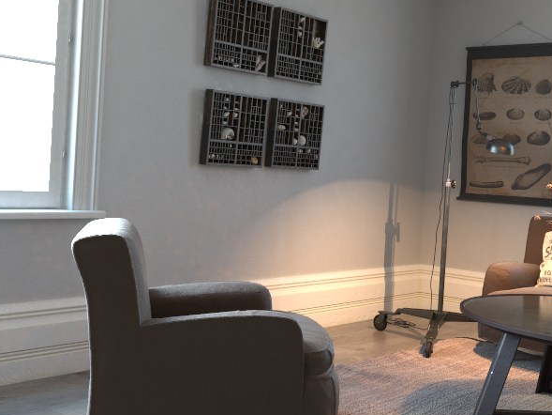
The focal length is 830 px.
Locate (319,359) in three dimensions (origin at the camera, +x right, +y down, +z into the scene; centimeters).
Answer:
(14, 51, 280)

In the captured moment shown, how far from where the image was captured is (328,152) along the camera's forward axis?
5.48m

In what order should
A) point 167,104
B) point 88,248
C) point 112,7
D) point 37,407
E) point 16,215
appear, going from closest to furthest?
point 88,248, point 37,407, point 16,215, point 112,7, point 167,104

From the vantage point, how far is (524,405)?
3849mm

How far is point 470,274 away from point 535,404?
7.76 feet

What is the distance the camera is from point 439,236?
6372 millimetres

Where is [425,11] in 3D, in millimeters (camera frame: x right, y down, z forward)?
(1138, -1484, 6287)

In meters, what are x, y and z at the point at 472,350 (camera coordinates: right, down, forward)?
(1.14, 0.83, 4.87)

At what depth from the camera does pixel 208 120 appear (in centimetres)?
453

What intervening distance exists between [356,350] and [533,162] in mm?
2014

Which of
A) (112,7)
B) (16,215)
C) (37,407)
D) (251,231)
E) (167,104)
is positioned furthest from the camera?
(251,231)

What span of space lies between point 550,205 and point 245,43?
2494 millimetres

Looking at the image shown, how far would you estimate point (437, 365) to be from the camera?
449 centimetres

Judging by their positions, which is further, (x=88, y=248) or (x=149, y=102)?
(x=149, y=102)

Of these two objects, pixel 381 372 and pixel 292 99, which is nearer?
pixel 381 372

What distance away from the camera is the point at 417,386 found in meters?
4.01

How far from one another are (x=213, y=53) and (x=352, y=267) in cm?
199

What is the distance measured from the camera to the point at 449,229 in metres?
6.32

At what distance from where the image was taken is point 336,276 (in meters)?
5.62

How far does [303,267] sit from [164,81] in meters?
1.65

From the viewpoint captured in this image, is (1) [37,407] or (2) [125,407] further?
(1) [37,407]

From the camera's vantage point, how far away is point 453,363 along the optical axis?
14.9 ft

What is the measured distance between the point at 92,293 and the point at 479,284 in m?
4.06
